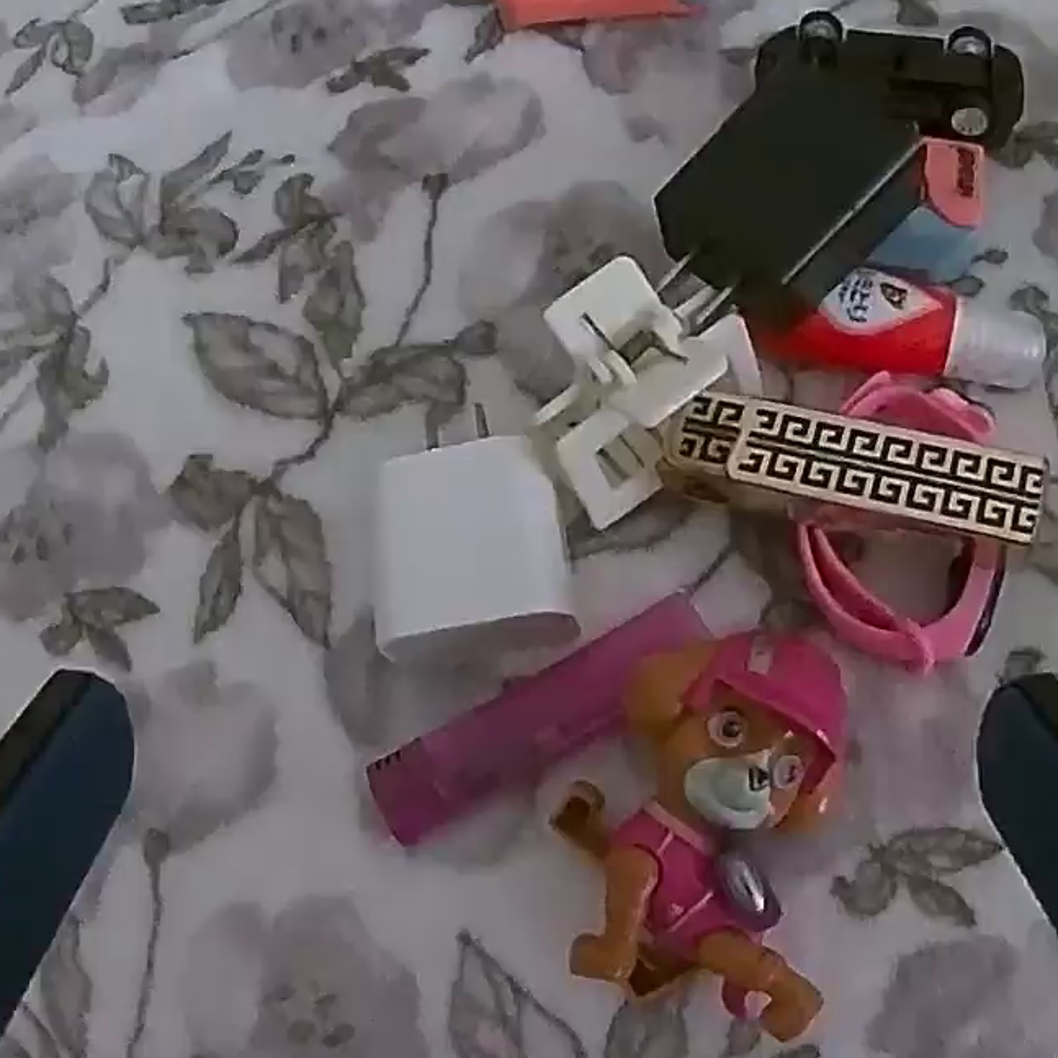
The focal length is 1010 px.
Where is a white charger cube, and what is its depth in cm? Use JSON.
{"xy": [463, 561], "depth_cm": 20.3}
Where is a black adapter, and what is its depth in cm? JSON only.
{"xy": [792, 198], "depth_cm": 20.7}
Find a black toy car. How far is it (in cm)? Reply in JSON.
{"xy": [898, 69], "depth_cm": 24.7}
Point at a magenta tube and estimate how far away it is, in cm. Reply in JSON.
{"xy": [530, 720], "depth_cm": 20.1}
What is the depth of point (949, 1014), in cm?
16.3
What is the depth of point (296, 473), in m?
0.249
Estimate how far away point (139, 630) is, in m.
0.236
